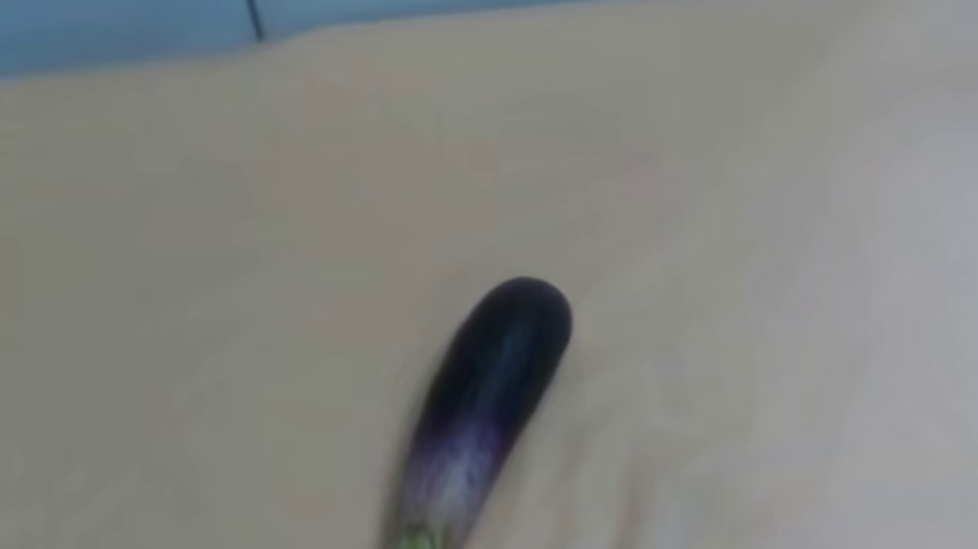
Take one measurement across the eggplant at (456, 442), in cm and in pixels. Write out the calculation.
True span: about 3.5 cm
Edge pixels: (419, 424), (501, 465)
Span in pixels = sqrt((501 - 419)^2 + (465 - 424)^2) = 92 px
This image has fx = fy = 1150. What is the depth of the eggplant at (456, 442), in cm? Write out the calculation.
Depth = focal length * true span / span in pixels = 1150 * 3.5 / 92 = 43.8 cm
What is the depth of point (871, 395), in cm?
47.4
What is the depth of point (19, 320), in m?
0.528
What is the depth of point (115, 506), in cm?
46.4
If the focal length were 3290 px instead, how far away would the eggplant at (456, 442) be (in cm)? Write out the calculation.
Depth = focal length * true span / span in pixels = 3290 * 3.5 / 92 = 125.2 cm
